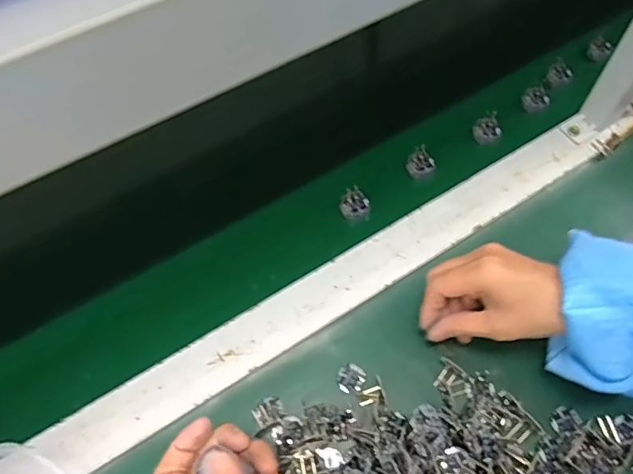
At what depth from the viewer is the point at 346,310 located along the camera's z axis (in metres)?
0.45

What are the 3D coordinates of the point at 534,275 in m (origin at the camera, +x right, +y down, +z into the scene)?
(0.158, 0.028, 0.353)

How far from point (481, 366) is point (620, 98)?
0.30 metres

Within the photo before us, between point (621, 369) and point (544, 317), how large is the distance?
0.197 ft

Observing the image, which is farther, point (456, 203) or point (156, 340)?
point (156, 340)

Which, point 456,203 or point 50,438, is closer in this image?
point 50,438

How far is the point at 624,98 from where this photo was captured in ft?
1.56

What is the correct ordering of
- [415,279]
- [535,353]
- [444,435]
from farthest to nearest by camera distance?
1. [415,279]
2. [535,353]
3. [444,435]

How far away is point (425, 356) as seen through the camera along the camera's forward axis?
1.392 ft

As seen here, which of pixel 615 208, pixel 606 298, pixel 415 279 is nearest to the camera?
pixel 606 298

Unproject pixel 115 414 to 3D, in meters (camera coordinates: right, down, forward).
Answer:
(-0.163, 0.145, 0.422)

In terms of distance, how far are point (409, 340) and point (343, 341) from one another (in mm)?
58

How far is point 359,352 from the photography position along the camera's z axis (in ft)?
1.43

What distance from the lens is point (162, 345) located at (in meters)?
0.65

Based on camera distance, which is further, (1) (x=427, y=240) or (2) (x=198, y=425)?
(1) (x=427, y=240)

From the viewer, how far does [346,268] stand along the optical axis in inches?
18.39

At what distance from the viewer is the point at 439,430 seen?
14.63 inches

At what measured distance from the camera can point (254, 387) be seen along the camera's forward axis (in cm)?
42.8

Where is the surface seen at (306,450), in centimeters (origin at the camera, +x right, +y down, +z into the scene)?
(-0.7, 16.7, 39.5)

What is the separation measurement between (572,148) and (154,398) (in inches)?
18.42

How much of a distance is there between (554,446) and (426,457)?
10.7 centimetres

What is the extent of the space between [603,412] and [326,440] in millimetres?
223

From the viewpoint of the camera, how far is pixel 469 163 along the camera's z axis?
0.53 meters
